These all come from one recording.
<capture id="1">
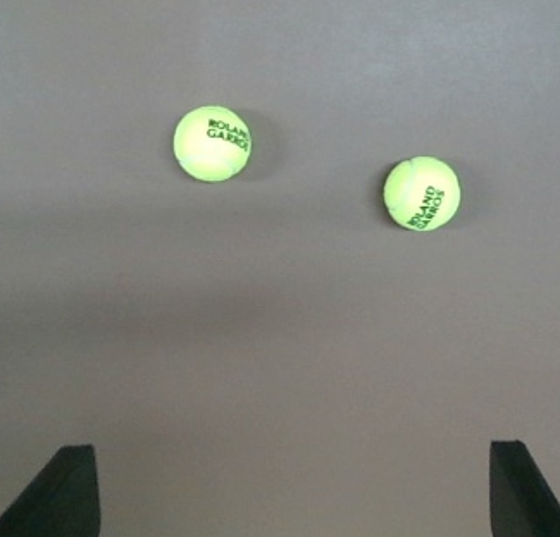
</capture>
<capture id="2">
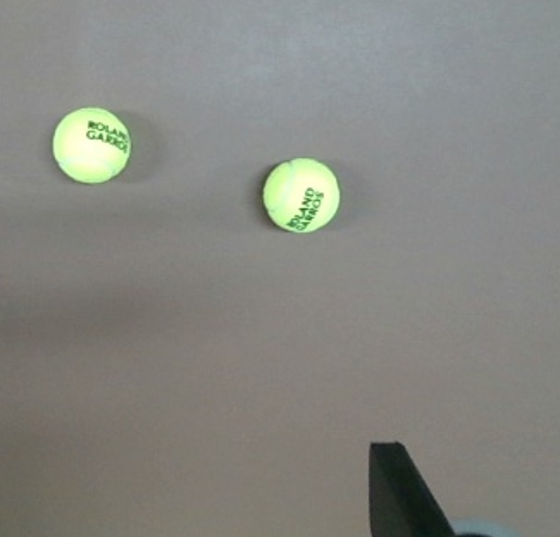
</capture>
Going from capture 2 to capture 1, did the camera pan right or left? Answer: Left
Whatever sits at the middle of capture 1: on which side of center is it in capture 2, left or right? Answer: Left
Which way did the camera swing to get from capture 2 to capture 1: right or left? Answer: Left
